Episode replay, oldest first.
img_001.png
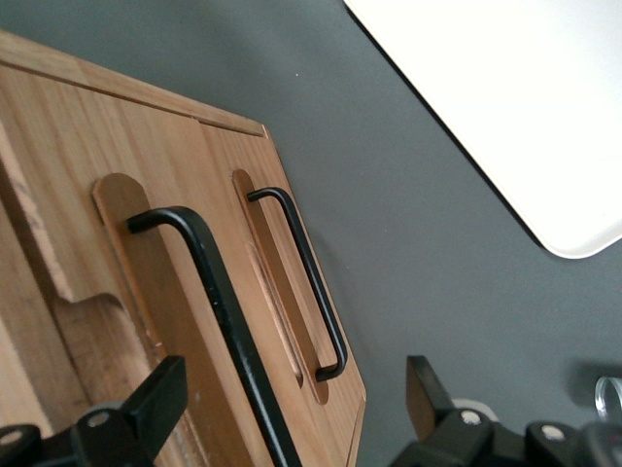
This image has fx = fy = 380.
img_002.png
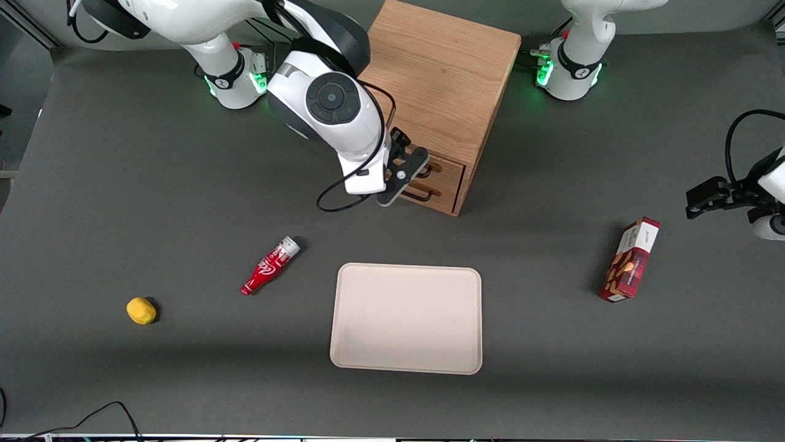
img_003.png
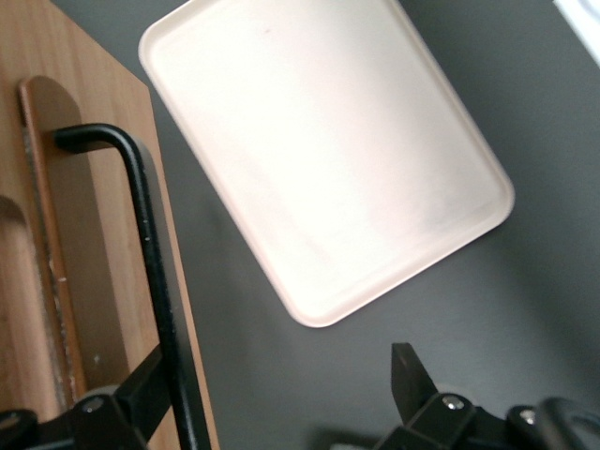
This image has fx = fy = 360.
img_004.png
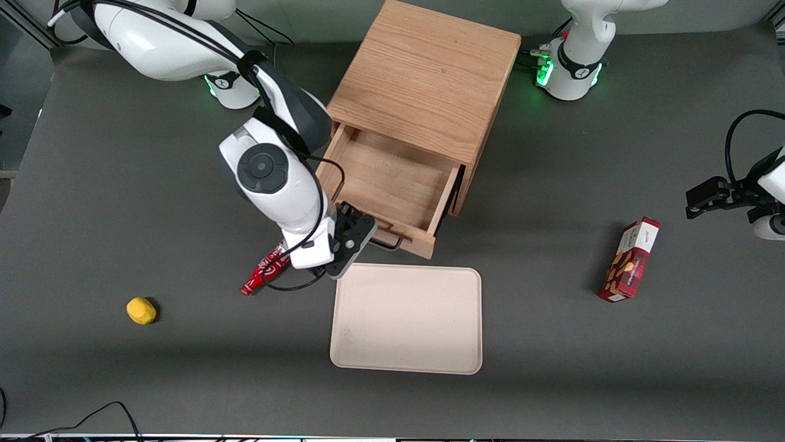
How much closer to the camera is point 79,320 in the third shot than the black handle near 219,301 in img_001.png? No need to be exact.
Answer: 29 millimeters.
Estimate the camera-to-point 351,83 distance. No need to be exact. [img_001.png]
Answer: ~398 millimeters.
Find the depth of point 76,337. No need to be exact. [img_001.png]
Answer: ~131 millimeters.
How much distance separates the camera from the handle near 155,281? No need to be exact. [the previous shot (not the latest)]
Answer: ~127 millimeters.
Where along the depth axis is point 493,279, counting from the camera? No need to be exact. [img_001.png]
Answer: ~399 millimeters.
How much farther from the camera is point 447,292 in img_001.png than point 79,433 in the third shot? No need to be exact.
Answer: 328 millimeters.
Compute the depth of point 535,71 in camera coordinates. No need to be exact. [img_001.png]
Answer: ~357 millimeters.
